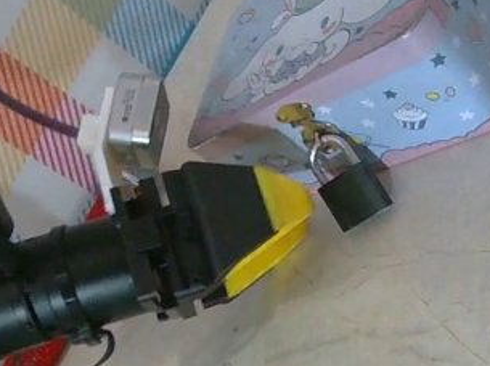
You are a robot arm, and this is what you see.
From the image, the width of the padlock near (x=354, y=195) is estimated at 2.7 centimeters.
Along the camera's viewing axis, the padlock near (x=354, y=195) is 32.3 centimeters out.
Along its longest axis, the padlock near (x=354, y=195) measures 4.9 centimeters.
